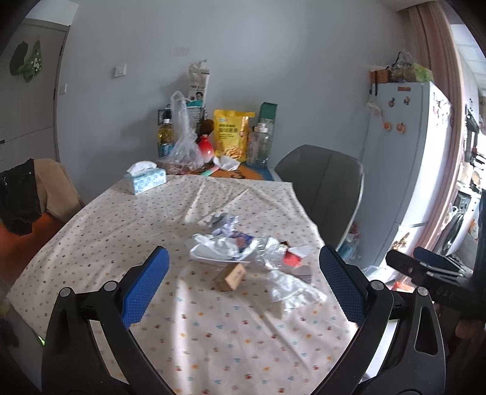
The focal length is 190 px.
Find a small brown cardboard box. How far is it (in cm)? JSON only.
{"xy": [230, 277], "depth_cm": 26.7}
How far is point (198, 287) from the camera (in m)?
0.276
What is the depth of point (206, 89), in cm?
93.7
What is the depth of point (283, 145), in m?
1.162
